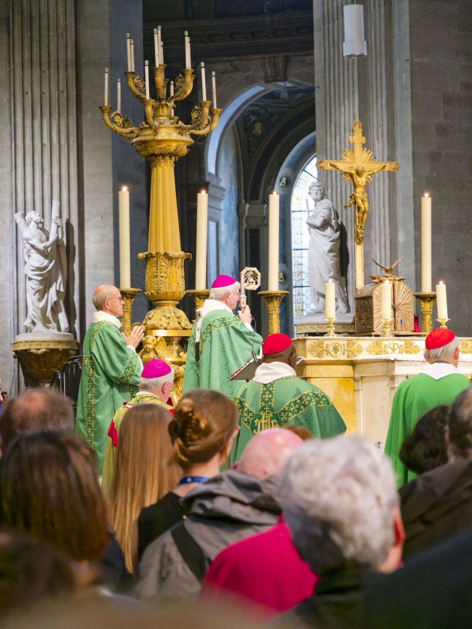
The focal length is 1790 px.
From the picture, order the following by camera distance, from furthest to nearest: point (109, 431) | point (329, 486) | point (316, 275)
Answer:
point (316, 275), point (109, 431), point (329, 486)

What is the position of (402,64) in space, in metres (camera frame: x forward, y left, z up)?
(24.17, -2.24, 3.36)

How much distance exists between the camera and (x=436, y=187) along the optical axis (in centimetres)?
2391

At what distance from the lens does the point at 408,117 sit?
23.9 metres

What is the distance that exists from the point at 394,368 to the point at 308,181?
34.6 metres

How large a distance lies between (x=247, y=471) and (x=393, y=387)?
7752mm

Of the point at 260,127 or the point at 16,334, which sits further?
the point at 260,127

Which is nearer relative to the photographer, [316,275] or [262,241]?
[316,275]

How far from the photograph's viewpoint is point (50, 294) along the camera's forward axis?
25.6 meters

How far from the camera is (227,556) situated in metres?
3.78

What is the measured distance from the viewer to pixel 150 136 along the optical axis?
1200 cm

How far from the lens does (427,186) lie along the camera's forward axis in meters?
23.8

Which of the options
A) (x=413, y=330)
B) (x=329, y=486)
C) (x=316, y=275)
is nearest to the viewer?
(x=329, y=486)

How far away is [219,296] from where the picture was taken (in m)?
11.4

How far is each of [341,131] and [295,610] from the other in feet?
72.4

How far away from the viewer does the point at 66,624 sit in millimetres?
1491

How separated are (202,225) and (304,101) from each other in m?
32.5

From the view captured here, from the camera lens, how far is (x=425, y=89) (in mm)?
24012

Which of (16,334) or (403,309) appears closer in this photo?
(403,309)

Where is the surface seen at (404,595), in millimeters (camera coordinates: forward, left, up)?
(1828, -172, -286)

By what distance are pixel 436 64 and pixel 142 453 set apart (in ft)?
61.1

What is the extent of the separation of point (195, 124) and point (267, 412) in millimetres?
3041

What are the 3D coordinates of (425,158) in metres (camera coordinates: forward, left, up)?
(23.83, -2.51, 2.08)
